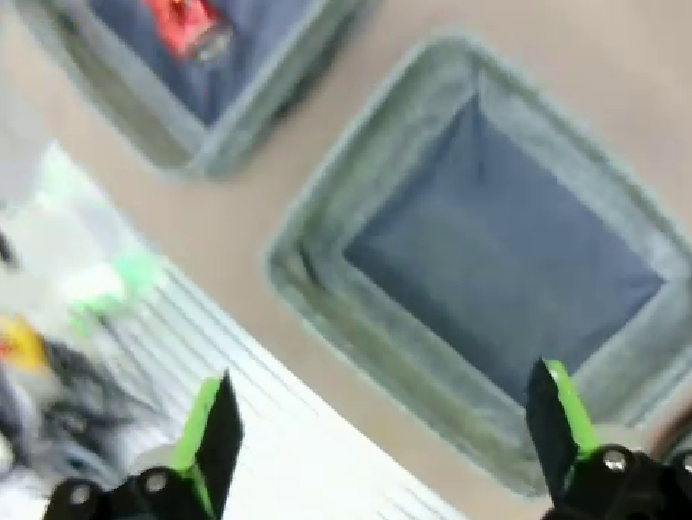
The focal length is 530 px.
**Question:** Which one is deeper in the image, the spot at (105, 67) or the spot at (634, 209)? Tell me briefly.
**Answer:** It's the spot at (105, 67).

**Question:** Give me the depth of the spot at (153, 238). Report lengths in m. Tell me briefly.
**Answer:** It's 0.490 m away.

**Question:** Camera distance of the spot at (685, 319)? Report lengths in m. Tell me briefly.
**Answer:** It's about 0.338 m away.

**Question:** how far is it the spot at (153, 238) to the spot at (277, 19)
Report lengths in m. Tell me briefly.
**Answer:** My estimate is 0.234 m.

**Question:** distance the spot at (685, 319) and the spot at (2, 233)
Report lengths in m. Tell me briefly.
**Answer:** It comes to 0.662 m.

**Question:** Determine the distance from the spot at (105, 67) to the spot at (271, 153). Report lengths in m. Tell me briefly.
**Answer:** Just about 0.190 m.

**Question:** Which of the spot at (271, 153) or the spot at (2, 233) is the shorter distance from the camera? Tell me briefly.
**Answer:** Should be the spot at (271, 153).

